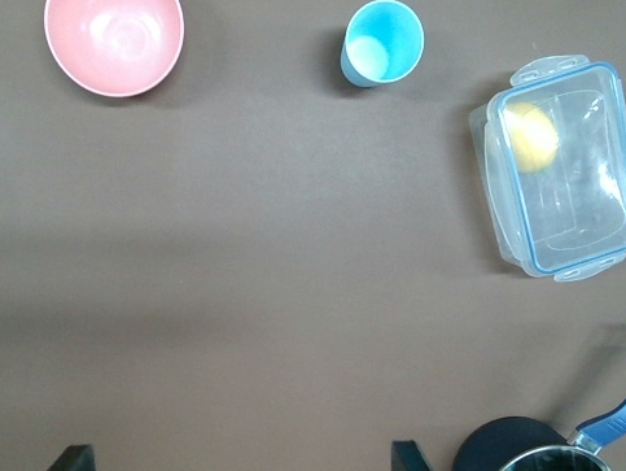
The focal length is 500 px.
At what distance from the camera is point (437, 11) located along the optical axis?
58.8 centimetres

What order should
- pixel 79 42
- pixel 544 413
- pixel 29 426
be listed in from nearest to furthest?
1. pixel 79 42
2. pixel 29 426
3. pixel 544 413

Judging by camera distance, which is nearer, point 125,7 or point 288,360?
point 125,7

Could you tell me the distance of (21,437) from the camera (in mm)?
571

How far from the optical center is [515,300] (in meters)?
0.63

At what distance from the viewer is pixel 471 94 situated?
60.2cm

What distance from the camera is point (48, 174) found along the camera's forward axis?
54.8 centimetres

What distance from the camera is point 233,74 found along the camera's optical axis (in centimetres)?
56.5

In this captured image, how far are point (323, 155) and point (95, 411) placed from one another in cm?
41.2

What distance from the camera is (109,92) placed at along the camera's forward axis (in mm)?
511

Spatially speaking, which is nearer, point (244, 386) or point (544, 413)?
point (244, 386)

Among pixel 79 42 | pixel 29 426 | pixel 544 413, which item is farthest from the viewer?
pixel 544 413

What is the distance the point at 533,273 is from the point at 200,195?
382 mm

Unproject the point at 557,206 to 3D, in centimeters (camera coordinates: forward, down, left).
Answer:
(58.3, -3.1, -27.5)

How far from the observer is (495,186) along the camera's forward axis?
22.46 inches

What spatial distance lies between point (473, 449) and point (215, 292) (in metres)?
0.38

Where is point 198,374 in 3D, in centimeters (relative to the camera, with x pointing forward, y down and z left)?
(59.2, 16.8, 13.8)

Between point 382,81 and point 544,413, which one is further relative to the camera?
point 544,413

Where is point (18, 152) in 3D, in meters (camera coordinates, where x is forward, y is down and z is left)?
(0.542, -0.093, 0.328)

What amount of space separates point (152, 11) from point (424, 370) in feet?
1.70

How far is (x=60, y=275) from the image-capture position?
56.0 cm

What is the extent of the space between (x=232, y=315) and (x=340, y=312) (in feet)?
0.42

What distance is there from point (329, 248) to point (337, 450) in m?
0.26
